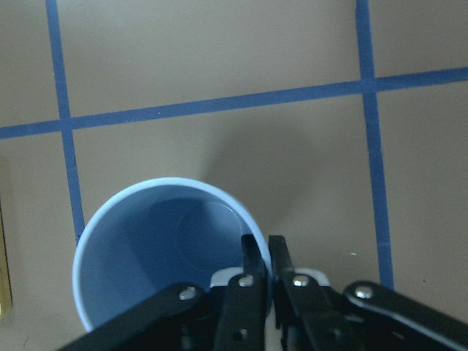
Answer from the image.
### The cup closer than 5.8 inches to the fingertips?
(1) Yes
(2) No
1

